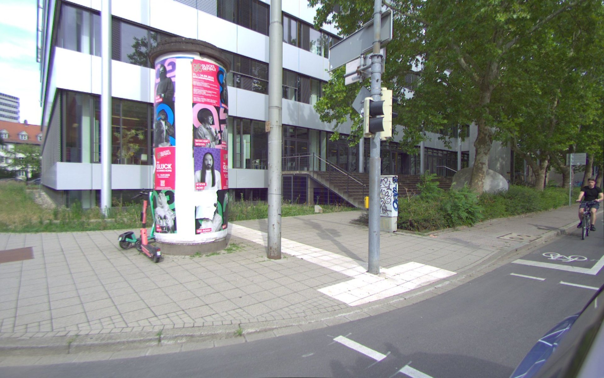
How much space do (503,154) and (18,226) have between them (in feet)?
139

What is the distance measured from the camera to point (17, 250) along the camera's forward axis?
6.38 meters

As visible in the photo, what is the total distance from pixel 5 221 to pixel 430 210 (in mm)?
12559

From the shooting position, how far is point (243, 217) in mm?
10954

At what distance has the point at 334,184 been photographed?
1666 cm

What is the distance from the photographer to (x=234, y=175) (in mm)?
19094

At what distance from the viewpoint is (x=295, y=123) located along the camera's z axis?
22.2 metres

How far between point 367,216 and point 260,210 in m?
4.94

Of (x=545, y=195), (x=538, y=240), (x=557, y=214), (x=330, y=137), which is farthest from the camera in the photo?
(x=545, y=195)

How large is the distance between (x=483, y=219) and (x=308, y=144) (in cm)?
1399

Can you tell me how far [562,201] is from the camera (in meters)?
18.5

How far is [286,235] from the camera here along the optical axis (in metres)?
8.18

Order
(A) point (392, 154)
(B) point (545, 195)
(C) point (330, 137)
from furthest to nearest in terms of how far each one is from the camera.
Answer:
(A) point (392, 154) > (B) point (545, 195) > (C) point (330, 137)

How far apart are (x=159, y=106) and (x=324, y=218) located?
6899 mm

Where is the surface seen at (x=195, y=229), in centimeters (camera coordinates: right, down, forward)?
(-202, 84, 614)

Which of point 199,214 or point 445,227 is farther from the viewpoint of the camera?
point 445,227

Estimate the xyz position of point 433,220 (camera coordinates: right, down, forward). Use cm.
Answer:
(403, 101, 927)

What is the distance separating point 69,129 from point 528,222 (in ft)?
84.6

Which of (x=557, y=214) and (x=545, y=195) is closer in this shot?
(x=557, y=214)

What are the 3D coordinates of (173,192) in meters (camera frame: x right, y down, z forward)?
(-2.42, 0.13, 6.06)

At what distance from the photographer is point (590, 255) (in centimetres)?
685

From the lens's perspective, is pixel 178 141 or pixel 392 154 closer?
pixel 178 141

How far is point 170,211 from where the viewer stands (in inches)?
239
